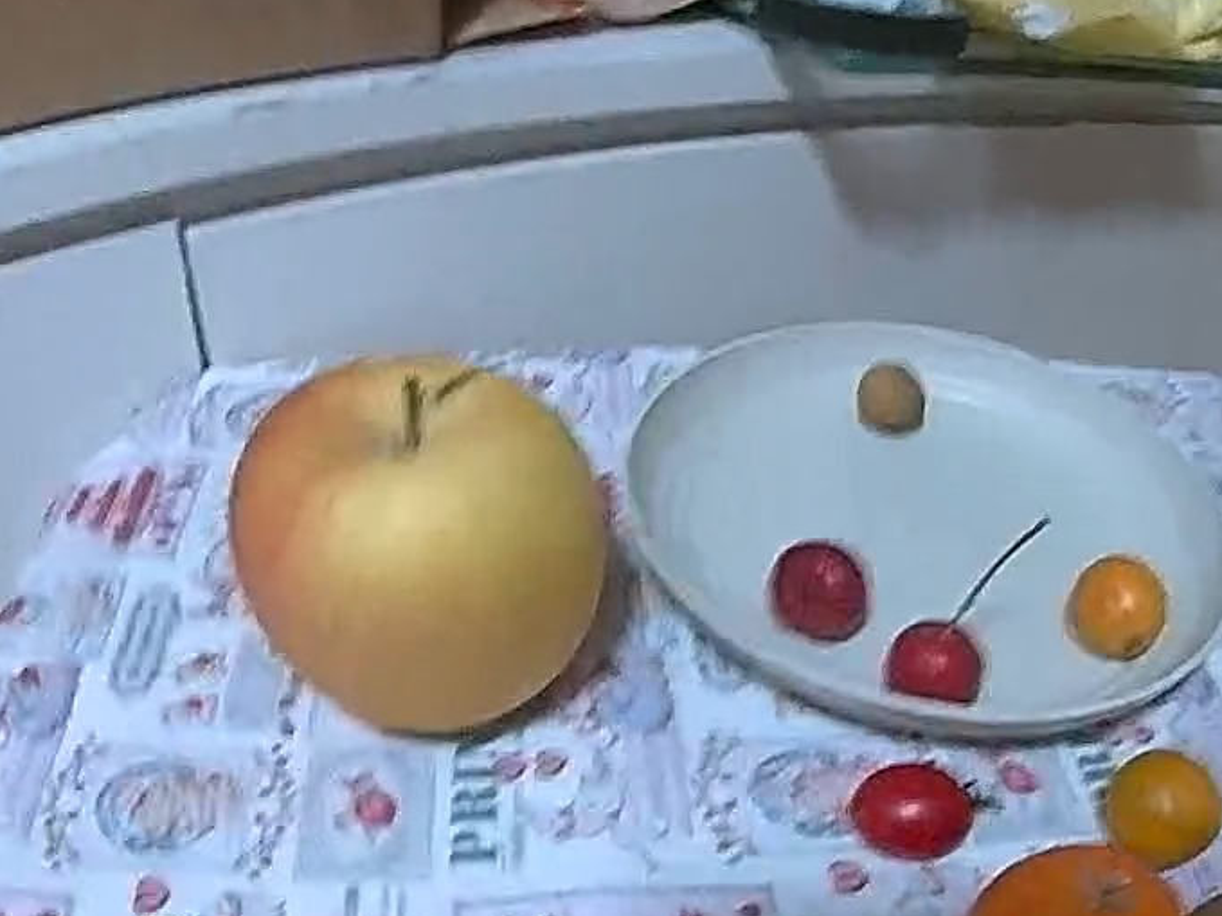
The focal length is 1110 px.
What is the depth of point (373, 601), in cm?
23.0
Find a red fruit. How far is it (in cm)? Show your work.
Position in the image: (911, 812)
Edges: (848, 811), (974, 811)
Span in pixels = 974 - 848 = 126 px
Actual span ≈ 3.0 cm
Distance = focal length · actual span / span in pixels = 1110 · 3.0 / 126 = 26.4 cm
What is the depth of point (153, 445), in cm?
35.6
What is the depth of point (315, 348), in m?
0.420
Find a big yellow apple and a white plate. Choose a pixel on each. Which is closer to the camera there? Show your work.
Big yellow apple: pixel (416, 542), depth ≈ 22.9 cm
White plate: pixel (767, 461), depth ≈ 36.4 cm
Comparison: 22.9 < 36.4
Closer to the camera: big yellow apple
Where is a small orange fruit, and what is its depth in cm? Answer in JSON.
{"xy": [1118, 605], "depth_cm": 29.6}
